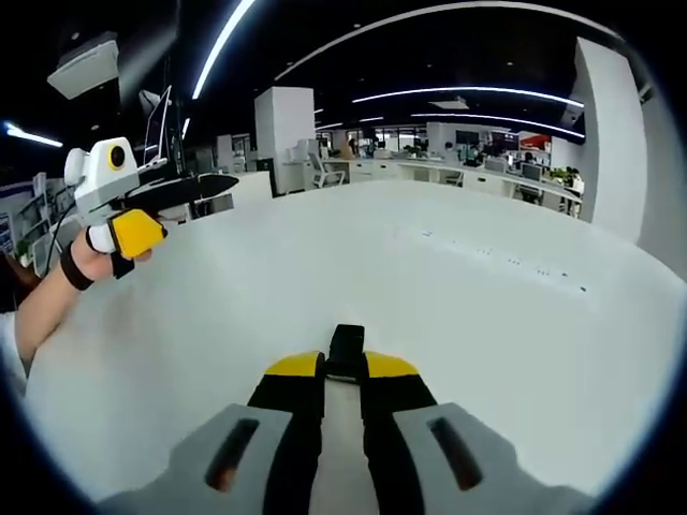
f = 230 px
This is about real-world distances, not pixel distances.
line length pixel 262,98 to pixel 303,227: 524.3 cm
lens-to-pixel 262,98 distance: 387.9 cm
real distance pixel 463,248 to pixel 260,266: 24.7 cm
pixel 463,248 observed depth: 25.7 cm
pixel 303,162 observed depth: 367.2 cm
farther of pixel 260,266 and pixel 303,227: pixel 303,227
